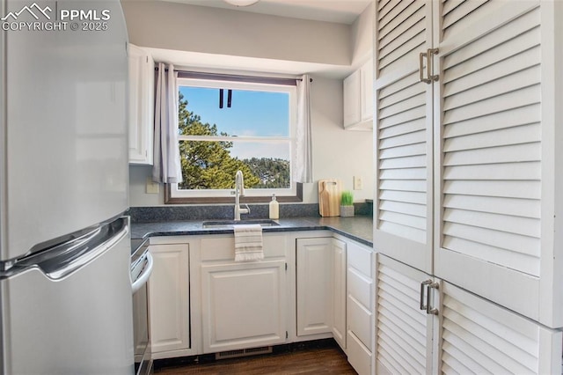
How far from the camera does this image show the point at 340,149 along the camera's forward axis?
2.75m

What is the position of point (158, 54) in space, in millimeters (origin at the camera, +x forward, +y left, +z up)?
(2172, 896, 973)

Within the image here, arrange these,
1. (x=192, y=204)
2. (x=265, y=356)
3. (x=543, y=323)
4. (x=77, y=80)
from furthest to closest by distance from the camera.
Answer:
(x=192, y=204), (x=265, y=356), (x=543, y=323), (x=77, y=80)

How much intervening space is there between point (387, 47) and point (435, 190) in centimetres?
71

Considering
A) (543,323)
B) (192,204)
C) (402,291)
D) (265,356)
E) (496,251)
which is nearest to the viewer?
(543,323)

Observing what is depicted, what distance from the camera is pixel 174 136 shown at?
2330mm

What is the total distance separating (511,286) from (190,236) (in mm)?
1664

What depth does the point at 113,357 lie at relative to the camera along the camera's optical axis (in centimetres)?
73

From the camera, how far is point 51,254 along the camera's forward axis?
522 millimetres

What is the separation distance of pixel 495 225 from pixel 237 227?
1.46 metres

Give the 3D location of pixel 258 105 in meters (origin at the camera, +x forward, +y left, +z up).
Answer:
(2.68, 0.21, 0.74)

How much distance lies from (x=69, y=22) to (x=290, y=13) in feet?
6.61

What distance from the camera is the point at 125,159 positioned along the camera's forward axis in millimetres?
911

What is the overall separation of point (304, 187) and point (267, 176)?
1.15ft

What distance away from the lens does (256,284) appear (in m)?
2.03

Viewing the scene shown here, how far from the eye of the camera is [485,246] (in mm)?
867

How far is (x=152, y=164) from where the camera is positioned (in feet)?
7.47

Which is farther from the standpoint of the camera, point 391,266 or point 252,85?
point 252,85

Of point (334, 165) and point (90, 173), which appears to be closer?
point (90, 173)

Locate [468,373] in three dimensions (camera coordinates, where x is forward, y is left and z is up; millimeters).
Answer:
(932, -586, -583)

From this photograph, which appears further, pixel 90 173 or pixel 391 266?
pixel 391 266

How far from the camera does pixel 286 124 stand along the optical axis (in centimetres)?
275

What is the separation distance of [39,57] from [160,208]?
2.06 m
